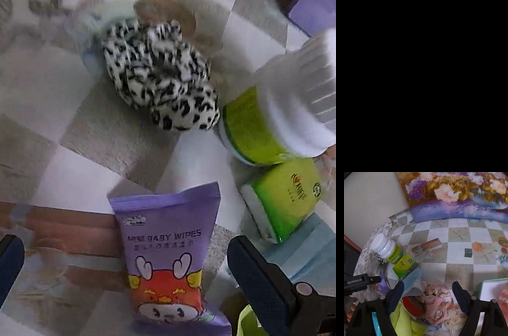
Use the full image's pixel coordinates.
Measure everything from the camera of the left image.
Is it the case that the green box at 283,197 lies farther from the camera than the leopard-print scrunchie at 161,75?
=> yes
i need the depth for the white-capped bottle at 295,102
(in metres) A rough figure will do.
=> 0.10 metres
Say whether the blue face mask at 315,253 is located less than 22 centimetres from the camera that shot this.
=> yes
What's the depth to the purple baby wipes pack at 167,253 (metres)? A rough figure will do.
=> 0.12 metres
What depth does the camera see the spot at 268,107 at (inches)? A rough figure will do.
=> 4 inches
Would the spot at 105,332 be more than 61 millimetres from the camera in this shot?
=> yes
